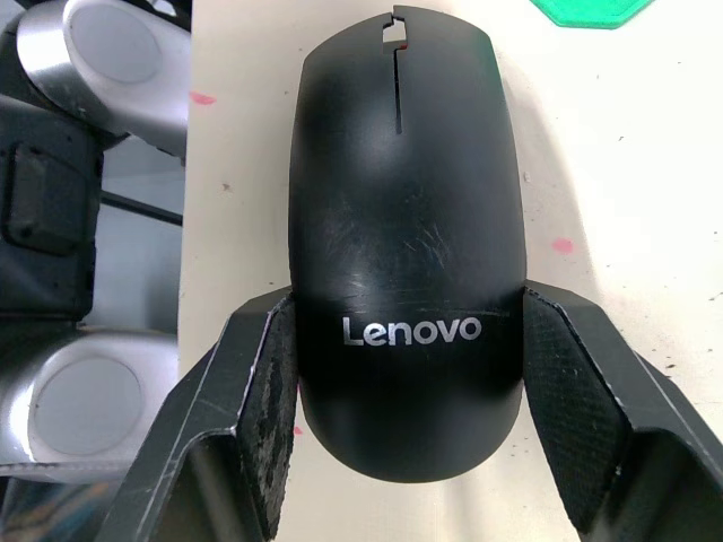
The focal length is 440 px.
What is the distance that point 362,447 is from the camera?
0.279 ft

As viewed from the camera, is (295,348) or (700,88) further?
(700,88)

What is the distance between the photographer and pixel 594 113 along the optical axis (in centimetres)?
13.5

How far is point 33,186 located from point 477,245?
0.260 metres

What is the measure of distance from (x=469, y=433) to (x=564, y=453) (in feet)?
0.058

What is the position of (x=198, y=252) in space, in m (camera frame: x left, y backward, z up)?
(0.052, -0.142, 0.004)

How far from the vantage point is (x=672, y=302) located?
0.123 metres

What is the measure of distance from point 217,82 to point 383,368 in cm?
12.1

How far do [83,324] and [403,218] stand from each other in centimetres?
28.1

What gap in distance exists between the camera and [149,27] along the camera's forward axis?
30.8 centimetres

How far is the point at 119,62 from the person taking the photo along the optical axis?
0.292 meters

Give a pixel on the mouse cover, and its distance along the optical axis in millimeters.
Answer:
[401, 226], 87 millimeters

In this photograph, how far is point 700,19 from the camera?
137mm

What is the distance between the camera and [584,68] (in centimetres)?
13.8

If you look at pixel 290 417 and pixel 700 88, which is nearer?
pixel 290 417

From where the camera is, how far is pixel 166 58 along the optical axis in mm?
312

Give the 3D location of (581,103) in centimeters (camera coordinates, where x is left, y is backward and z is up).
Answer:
(-6.9, -13.6, 5.0)

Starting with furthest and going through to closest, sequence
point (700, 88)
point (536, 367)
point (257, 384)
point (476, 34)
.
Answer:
point (700, 88), point (476, 34), point (536, 367), point (257, 384)
